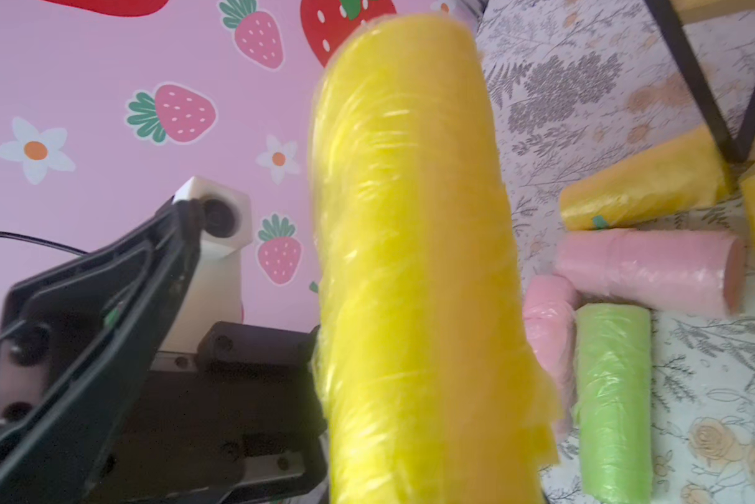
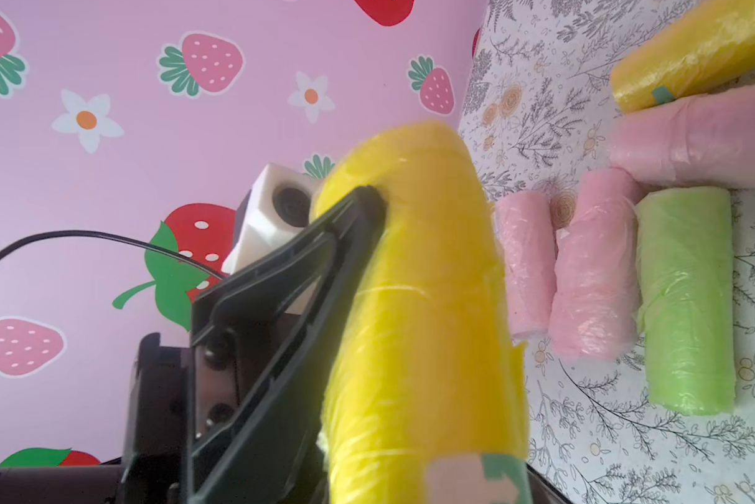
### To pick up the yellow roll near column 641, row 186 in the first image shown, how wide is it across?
55 mm.

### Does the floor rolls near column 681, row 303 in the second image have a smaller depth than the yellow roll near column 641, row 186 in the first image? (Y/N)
Y.

